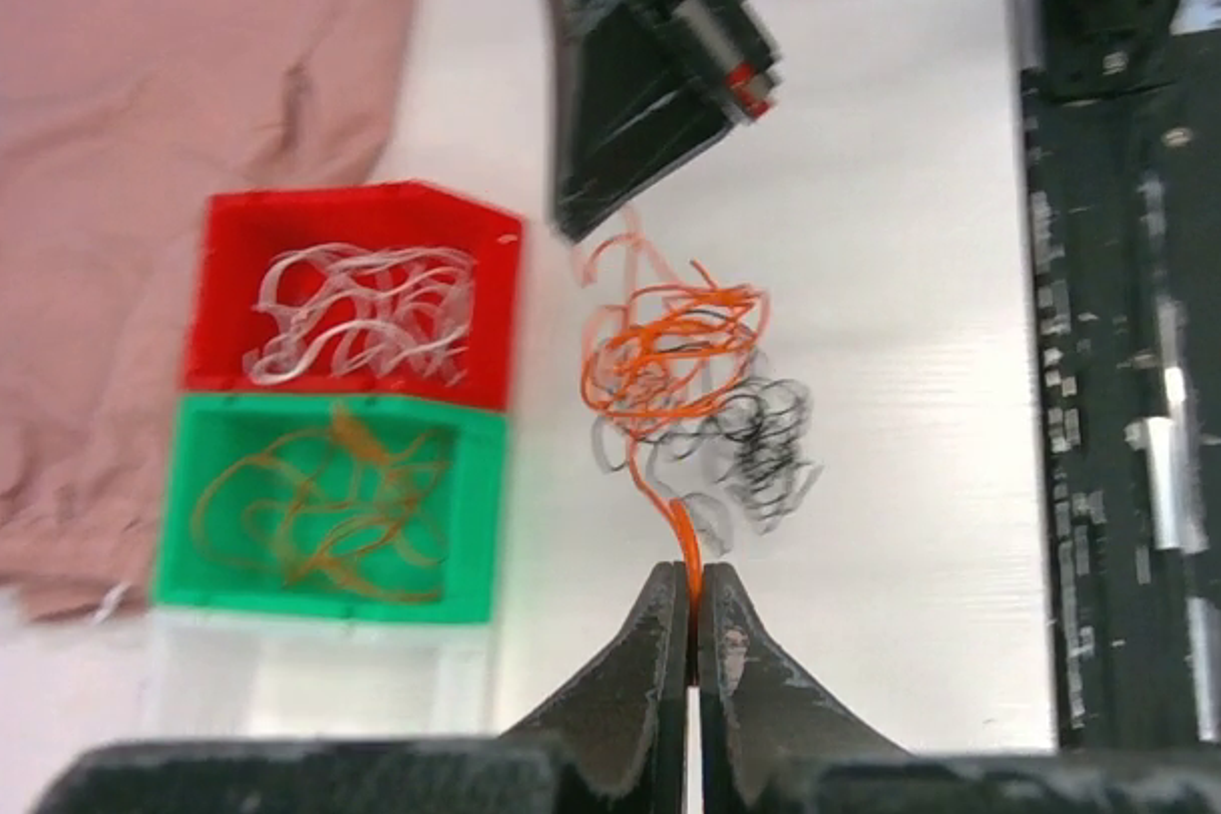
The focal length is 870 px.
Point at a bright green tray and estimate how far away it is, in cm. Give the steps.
Position in the image: (229, 426)
Opposite edges: (170, 490), (497, 519)
Size in pixels = sqrt((497 - 170)**2 + (519 - 490)**2) = 328 px
Physical size ~ 18.3 cm
Depth = focal length * physical size / size in pixels = 870 * 18.3 / 328 = 48.5 cm
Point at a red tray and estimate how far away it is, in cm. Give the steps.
Position in the image: (377, 215)
Opposite edges: (199, 279), (515, 300)
Size in pixels = sqrt((515 - 199)**2 + (300 - 279)**2) = 317 px
Physical size ~ 18.2 cm
Depth = focal length * physical size / size in pixels = 870 * 18.2 / 317 = 49.9 cm
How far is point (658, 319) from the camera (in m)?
0.519
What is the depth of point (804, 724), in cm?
8.0
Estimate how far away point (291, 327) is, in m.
0.534
